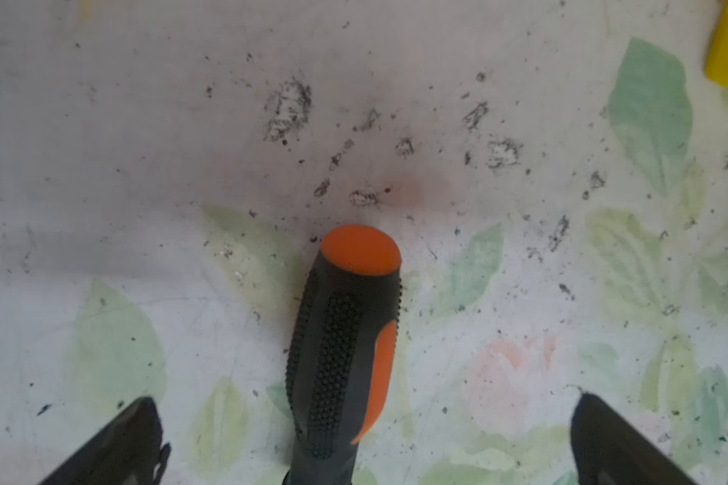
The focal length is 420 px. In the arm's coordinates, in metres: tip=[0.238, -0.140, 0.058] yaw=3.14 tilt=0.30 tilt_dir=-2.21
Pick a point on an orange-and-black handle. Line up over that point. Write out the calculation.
Orange-and-black handle: at (343, 338)
Spot straight below the gripper: (353, 369)
Error right in the picture ≈ -0.002 m
Error up in the picture ≈ 0.009 m
Picture right, in the arm's axes = (cos(yaw), sin(yaw)) = (cos(3.14), sin(3.14)) = (-1.000, 0.002)
Picture up, in the arm's axes = (-sin(yaw), cos(yaw)) = (-0.002, -1.000)
Move = error right × picture right + error up × picture up = -0.002 × (-1.000, 0.002) + 0.009 × (-0.002, -1.000) = (0.002, -0.009) m
Target = tip + move = (0.238, -0.140) + (0.002, -0.009) = (0.240, -0.149) m
Distance to move = √(0.002² + (-0.009)²) = 0.009 m
Lined up before the move (within 0.02 m)? 0.009 < 0.02, so yes
